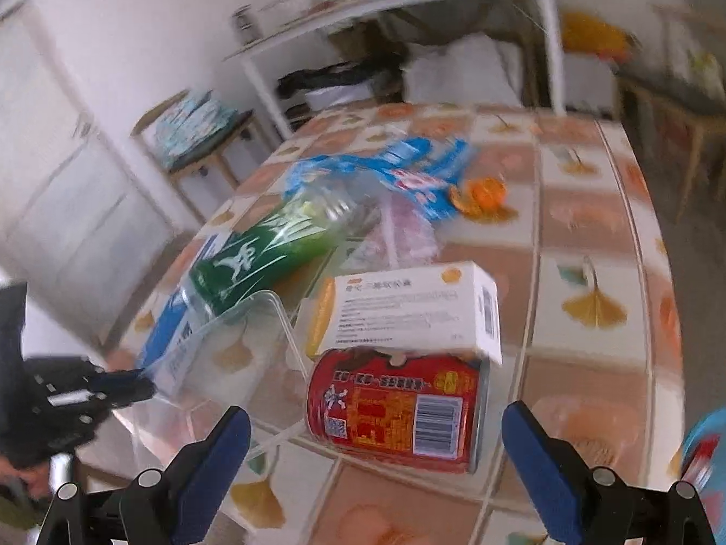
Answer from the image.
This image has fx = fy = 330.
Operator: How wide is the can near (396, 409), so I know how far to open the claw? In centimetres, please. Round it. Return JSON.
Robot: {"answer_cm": 5}
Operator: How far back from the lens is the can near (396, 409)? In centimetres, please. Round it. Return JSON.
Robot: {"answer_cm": 15}
